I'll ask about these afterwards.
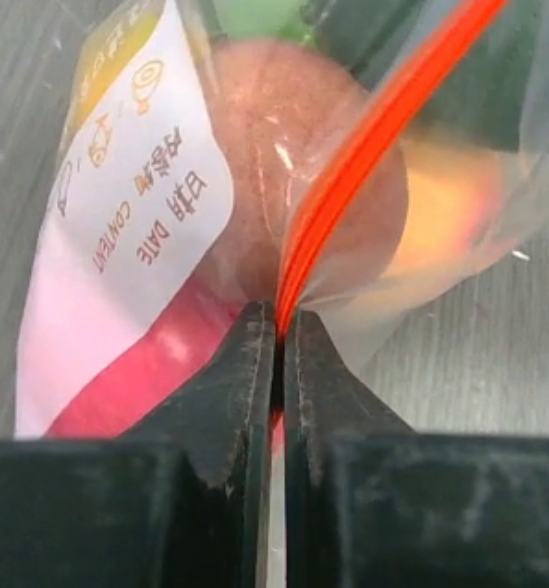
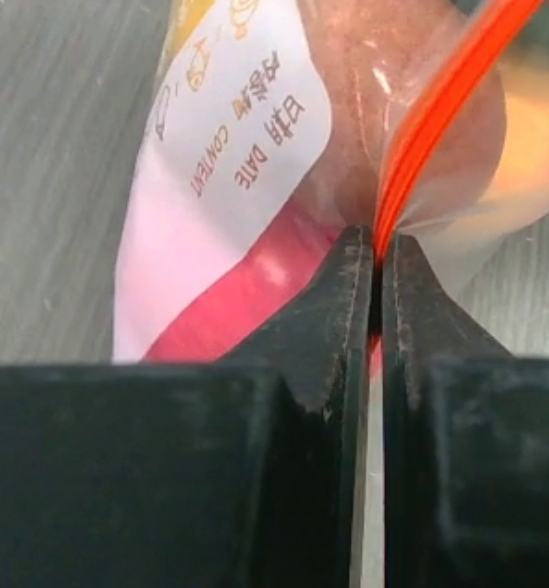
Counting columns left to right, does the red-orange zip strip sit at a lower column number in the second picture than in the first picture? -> No
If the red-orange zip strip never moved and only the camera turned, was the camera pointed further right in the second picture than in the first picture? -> No
